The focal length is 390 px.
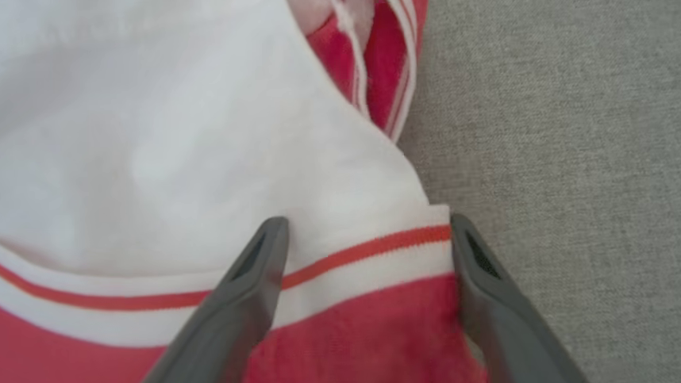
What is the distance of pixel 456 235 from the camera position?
96 millimetres

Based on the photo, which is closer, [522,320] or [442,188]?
[522,320]

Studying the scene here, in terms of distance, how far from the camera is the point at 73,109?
143mm

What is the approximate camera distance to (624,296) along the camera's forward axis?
0.359 feet

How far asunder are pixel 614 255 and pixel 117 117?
17.0 cm

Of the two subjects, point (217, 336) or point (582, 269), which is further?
point (582, 269)

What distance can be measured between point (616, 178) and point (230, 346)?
0.408 ft

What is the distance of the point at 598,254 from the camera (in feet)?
0.374

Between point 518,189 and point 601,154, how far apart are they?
0.030 meters

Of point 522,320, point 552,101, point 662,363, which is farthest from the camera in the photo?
point 552,101

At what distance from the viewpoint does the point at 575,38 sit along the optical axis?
0.135 metres

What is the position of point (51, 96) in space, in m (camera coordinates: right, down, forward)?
(-0.099, -0.033, 0.144)

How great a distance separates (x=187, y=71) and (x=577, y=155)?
13.3cm

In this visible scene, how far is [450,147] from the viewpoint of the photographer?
13.3 cm

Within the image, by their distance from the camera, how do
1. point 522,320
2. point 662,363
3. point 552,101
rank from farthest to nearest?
1. point 552,101
2. point 662,363
3. point 522,320

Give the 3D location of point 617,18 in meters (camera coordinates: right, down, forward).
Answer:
(0.101, -0.063, 0.134)

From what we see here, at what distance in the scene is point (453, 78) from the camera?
0.140 metres

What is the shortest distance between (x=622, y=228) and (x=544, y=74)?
0.059m

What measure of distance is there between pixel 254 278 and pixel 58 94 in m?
0.110

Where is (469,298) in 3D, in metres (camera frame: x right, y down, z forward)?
(0.029, 0.024, 0.083)

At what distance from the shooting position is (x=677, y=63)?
0.125 m

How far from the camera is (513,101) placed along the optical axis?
13.3cm

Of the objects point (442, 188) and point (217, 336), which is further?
point (442, 188)
